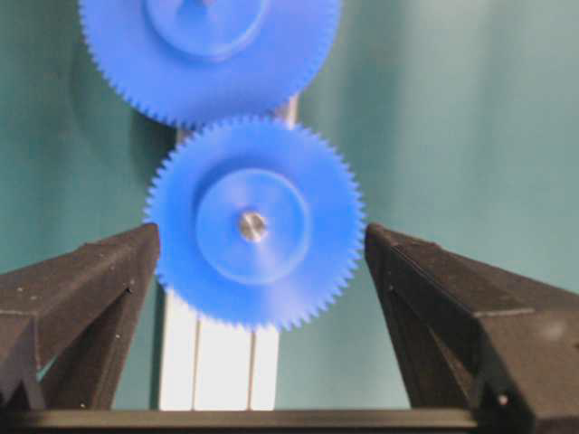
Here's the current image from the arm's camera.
From where this photo was taken, how far away is point [393, 115] in mm? Answer: 315
ok so the small gear seen at [272, 266] and point [422, 369], which one is further away from the camera in this shot Answer: small gear seen at [272, 266]
Tell me the distance between the camera and point [345, 212]. Give it in mm. Answer: 233
I'd like to know the distance between point [345, 212] and the small gear seen at [272, 266]. Give it in mm. Answer: 37
From this vantage point, how far off is the shaft seen at [251, 225] in mm? Answer: 222
From this vantage point, how far off is point [487, 58] in mm? Answer: 316
Estimate depth: point [539, 100]. Give it in mm. Answer: 316
Are the camera and point [413, 385] separated by more than 200 millimeters? (Y/N) Answer: N.
